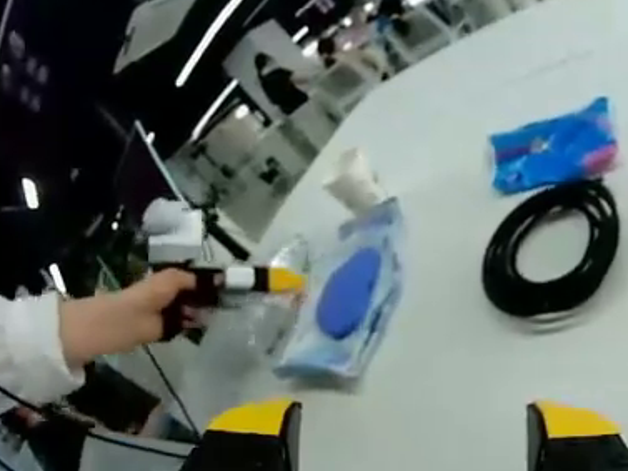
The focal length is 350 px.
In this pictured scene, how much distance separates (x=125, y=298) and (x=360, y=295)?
0.809 feet

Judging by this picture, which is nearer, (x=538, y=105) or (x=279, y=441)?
(x=279, y=441)

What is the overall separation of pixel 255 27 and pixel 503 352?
5.455m

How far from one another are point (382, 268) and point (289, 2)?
532.4 centimetres

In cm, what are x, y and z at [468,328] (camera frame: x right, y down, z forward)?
(10.5, 6.6, 22.1)

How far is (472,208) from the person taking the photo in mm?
311

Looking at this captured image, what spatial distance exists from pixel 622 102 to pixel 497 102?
21.1cm

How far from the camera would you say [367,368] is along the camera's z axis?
0.894 feet

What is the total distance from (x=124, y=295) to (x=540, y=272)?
382 millimetres

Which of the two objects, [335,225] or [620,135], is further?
[335,225]

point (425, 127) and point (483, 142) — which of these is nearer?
point (483, 142)

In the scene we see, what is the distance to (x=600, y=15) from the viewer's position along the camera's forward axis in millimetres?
389

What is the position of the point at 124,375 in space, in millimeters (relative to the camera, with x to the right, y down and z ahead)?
(-1066, 715, 1591)

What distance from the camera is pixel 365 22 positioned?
315.9cm

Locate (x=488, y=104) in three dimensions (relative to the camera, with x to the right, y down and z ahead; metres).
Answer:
(0.247, -0.198, 0.444)

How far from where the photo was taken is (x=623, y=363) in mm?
119

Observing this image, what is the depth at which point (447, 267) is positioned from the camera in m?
0.283

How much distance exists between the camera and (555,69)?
37.4 centimetres

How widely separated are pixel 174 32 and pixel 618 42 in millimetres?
3857

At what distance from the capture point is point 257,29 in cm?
454.1

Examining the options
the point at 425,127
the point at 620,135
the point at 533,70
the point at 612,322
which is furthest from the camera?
the point at 425,127

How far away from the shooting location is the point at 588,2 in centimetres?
46.6

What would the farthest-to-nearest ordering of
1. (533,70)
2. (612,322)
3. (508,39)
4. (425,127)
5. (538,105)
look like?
1. (508,39)
2. (425,127)
3. (533,70)
4. (538,105)
5. (612,322)
